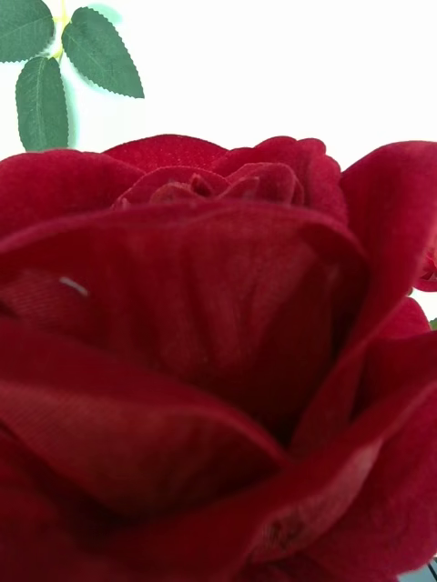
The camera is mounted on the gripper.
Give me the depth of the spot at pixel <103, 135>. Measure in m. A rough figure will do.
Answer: 0.24m
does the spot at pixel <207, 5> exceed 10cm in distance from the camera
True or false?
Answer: true
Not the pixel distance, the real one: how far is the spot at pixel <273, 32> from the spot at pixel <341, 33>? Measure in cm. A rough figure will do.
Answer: 5cm
